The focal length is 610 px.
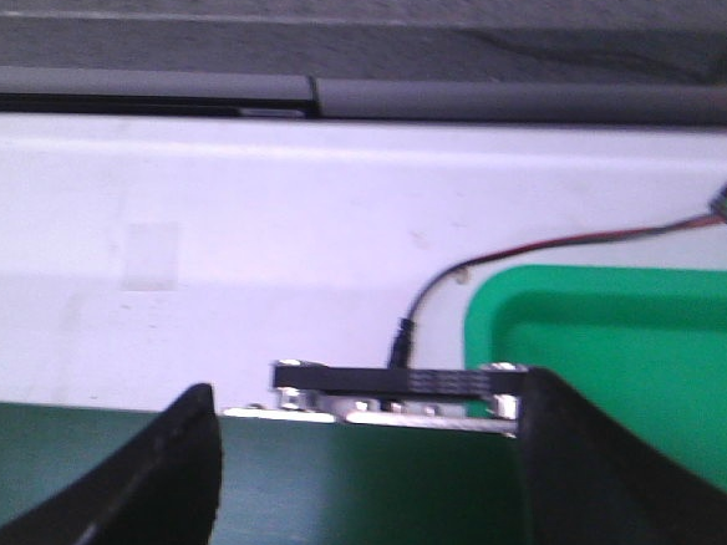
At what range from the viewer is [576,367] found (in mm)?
305

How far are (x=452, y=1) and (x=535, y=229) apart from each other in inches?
4.96

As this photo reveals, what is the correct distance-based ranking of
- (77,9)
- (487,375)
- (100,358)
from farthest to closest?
(100,358), (77,9), (487,375)

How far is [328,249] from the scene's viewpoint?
13.17 inches

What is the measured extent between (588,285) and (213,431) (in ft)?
0.743

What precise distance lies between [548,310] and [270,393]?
143mm

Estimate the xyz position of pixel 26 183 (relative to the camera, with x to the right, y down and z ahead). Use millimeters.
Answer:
(-196, -52, 358)

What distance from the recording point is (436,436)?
23.8 centimetres

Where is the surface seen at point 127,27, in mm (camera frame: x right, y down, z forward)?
(-108, -112, 280)

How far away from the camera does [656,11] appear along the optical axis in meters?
0.262

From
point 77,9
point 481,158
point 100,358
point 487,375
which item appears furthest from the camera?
point 481,158

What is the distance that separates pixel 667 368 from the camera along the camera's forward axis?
30.5cm

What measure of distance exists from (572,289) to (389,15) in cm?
15.0

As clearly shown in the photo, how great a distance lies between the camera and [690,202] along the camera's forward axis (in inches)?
12.97

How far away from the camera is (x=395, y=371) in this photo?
0.257m

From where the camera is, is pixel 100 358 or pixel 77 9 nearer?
pixel 77 9

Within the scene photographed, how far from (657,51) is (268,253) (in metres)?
0.212

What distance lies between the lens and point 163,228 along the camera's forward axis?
343 mm

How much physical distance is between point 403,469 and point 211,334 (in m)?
0.135

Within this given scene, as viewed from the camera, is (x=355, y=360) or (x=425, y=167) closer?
(x=355, y=360)

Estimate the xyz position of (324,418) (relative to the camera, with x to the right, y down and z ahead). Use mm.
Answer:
(-15, 57, 242)

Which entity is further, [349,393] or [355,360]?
[355,360]

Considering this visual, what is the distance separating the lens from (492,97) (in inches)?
13.47
